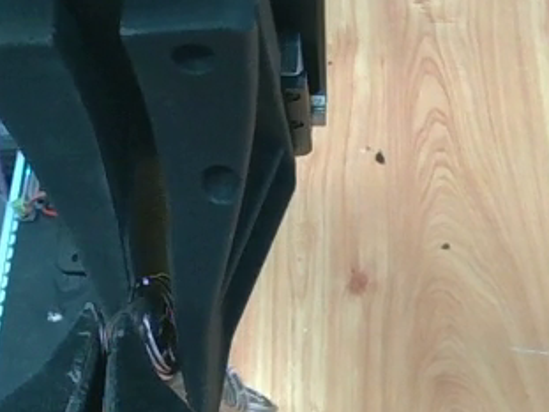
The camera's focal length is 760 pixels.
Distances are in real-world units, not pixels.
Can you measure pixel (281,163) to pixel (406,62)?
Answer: 38.1 cm
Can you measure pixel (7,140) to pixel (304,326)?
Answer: 27.0 cm
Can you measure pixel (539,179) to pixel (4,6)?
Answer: 43.6 cm
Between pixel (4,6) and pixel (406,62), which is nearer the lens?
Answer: pixel (4,6)
